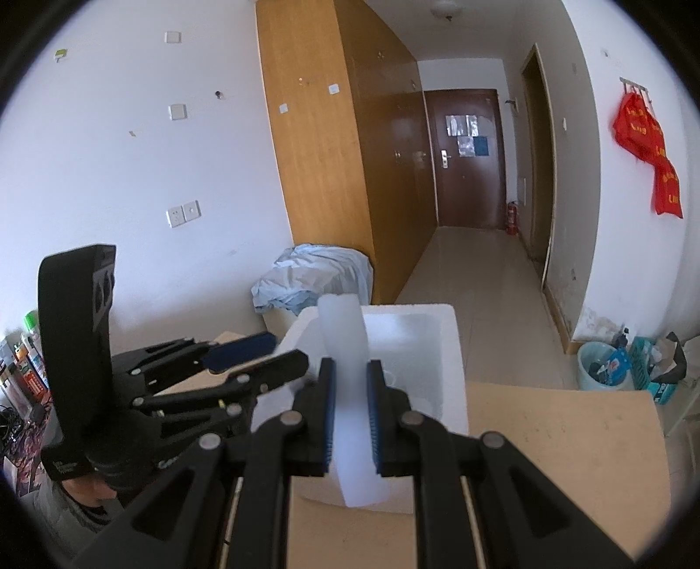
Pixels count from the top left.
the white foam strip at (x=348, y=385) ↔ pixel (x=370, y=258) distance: 1.533 m
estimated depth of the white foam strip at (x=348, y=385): 0.112 m
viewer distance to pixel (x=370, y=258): 1.616 m
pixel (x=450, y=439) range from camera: 0.066 m
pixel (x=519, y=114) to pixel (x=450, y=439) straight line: 3.436 m
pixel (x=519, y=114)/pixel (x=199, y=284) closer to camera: pixel (x=199, y=284)
